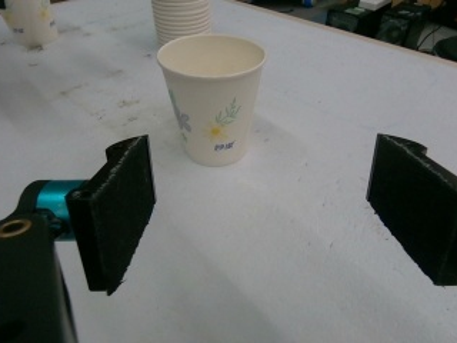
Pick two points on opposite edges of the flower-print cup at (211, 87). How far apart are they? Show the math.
Actual size ≈ 9.7 cm
Edges: (211, 35), (211, 165)
Size in the image = 165 − 35 = 130 px
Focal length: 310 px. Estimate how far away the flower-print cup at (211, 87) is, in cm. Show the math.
Depth = focal length × actual size / size in the image = 310 × 9.7 / 130 = 23.1 cm
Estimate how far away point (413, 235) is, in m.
0.088
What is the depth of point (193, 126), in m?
0.217
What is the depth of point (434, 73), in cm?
36.6
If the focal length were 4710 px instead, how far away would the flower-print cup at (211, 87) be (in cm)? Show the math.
Depth = focal length × actual size / size in the image = 4710 × 9.7 / 130 = 351.4 cm
